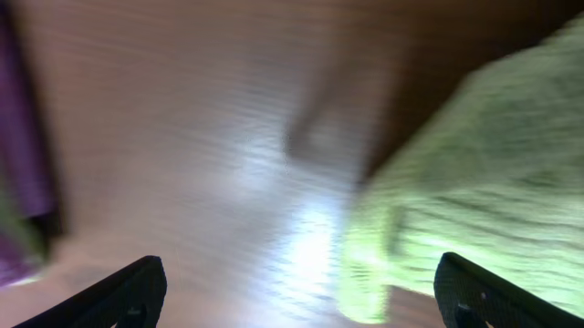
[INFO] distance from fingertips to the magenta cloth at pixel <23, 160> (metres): 0.181
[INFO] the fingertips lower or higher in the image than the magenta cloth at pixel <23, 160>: lower
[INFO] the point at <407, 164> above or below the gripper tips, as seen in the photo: above
